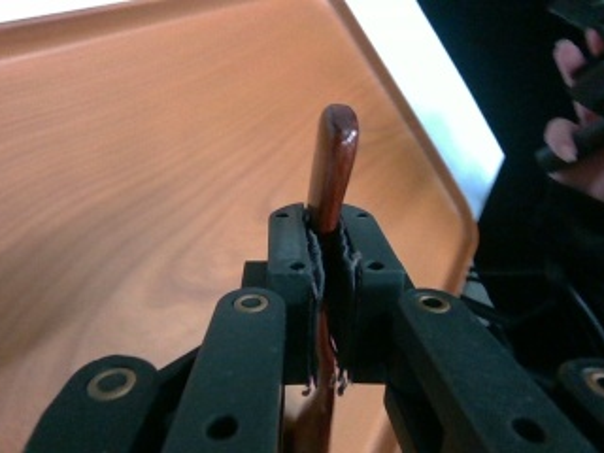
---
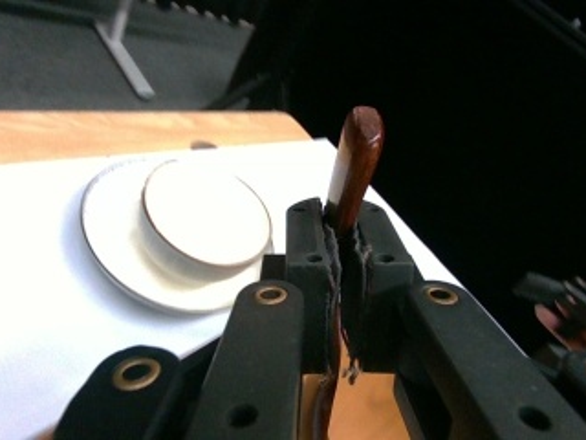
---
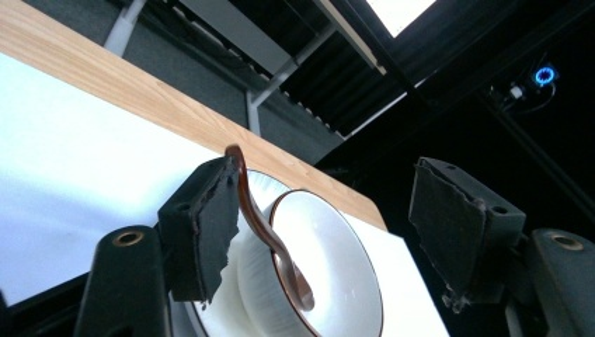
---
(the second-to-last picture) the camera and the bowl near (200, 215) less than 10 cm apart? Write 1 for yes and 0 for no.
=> 0
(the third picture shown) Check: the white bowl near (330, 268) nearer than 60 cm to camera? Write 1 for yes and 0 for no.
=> 1
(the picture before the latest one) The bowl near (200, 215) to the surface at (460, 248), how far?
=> Roughly 119.3 cm in a straight line.
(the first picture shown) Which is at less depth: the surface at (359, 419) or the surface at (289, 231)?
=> Going with the surface at (289, 231).
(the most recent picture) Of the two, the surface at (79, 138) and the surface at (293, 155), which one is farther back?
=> It would be the surface at (293, 155).
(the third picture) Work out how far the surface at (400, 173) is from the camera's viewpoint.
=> Roughly 145.2 cm.
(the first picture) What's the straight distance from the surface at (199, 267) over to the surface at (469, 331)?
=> Around 13.8 cm, point to point.
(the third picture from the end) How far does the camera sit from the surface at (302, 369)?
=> I'd say 8.2 cm.
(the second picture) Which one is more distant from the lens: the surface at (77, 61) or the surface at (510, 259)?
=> That's the surface at (77, 61).
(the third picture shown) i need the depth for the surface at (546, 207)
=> 102.6 cm or so.
